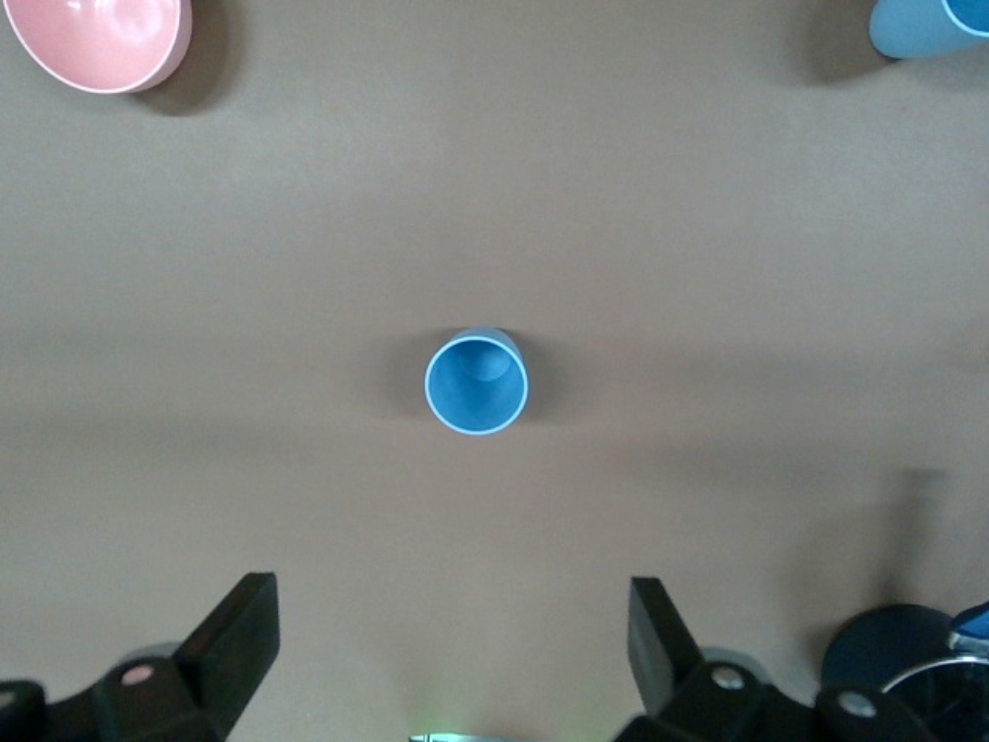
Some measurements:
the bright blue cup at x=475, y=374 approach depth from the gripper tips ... 15.8 inches
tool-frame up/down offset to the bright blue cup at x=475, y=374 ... 0.5 inches up
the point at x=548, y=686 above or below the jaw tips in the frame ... below
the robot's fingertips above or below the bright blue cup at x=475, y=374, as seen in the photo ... below
